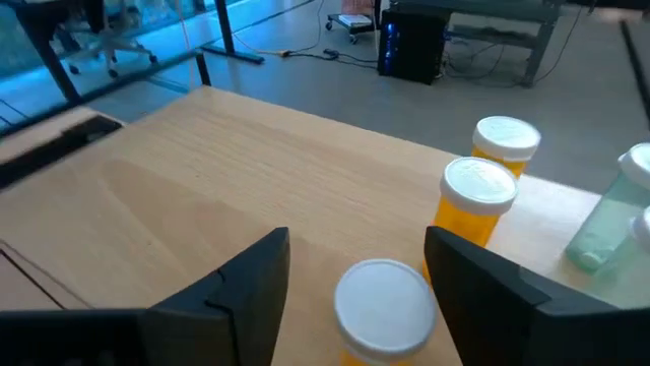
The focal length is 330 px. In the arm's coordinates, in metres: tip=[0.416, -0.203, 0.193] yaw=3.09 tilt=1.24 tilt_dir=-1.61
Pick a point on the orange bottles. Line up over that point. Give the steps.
Orange bottles: pixel (475, 203)
Where the gripper would land: (360, 321)
Offset right in the image ≈ 0.041 m
Offset up in the image ≈ 0.014 m
Image right, in the arm's axes = (cos(yaw), sin(yaw)) = (cos(3.09), sin(3.09)) = (-0.999, 0.052)
Image up, in the arm's axes = (-sin(yaw), cos(yaw)) = (-0.052, -0.999)
Move = offset right * image right + offset up * image up = 0.041 * (-0.999, 0.052) + 0.014 * (-0.052, -0.999) = (-0.042, -0.012) m
Goal = tip + move = (0.416, -0.203) + (-0.042, -0.012) = (0.374, -0.215) m
Length of the move = sqrt((-0.042)^2 + (-0.012)^2) = 0.044 m
Lined up to begin with (within 0.02 m)? 0.044 >= 0.02, so no
